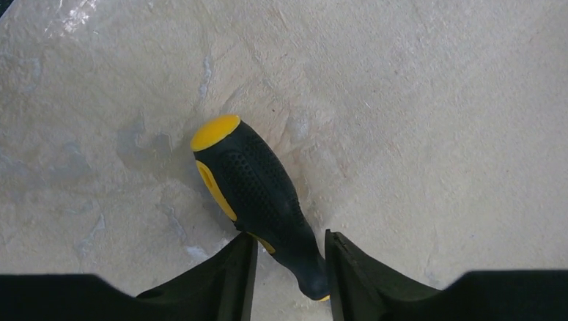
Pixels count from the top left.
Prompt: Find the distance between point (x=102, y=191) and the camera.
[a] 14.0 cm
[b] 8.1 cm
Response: [a] 14.0 cm

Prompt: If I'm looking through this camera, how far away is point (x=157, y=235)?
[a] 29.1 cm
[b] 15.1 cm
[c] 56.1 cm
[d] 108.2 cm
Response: [b] 15.1 cm

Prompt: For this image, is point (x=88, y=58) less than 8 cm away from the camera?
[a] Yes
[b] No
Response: [b] No

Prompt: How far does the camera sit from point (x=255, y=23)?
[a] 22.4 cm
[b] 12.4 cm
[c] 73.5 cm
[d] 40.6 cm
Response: [b] 12.4 cm

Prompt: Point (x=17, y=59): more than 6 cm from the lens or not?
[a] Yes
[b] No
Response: [a] Yes

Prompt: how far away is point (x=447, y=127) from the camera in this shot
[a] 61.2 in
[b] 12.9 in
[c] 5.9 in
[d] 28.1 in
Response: [c] 5.9 in

